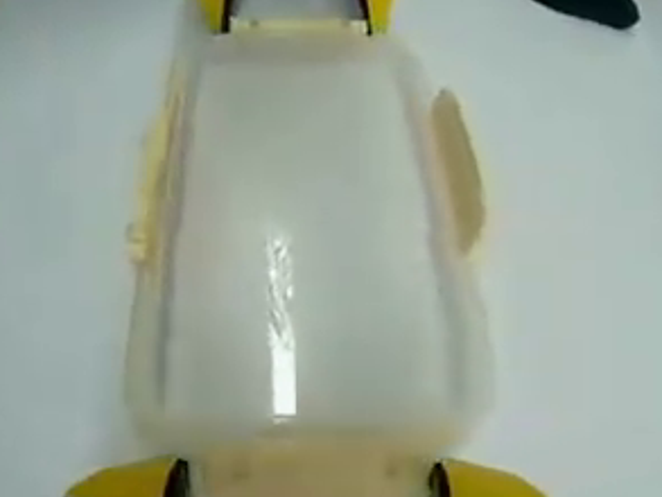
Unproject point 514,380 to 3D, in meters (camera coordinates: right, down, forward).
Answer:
(0.062, 0.045, 0.148)

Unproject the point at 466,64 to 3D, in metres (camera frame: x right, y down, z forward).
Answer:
(0.070, -0.093, 0.223)

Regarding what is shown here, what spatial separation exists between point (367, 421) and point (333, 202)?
3.07 inches

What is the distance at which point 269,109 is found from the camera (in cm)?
19.1

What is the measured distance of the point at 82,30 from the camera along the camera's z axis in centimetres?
21.4

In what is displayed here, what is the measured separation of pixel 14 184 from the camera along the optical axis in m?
0.164

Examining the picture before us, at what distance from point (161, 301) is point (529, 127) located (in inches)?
6.96

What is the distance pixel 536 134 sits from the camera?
20.5cm

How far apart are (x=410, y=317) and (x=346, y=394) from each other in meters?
0.032

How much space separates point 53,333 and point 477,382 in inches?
5.56

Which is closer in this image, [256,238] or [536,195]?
[256,238]

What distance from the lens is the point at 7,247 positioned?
0.150 metres

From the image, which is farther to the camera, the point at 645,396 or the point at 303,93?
the point at 303,93

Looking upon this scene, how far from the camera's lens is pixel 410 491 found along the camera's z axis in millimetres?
125

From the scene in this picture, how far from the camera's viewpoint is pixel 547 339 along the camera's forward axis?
0.512 feet

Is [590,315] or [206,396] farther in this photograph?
[590,315]

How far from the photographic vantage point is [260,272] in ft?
0.502

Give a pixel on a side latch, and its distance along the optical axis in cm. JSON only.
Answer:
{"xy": [459, 170], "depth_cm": 17.5}
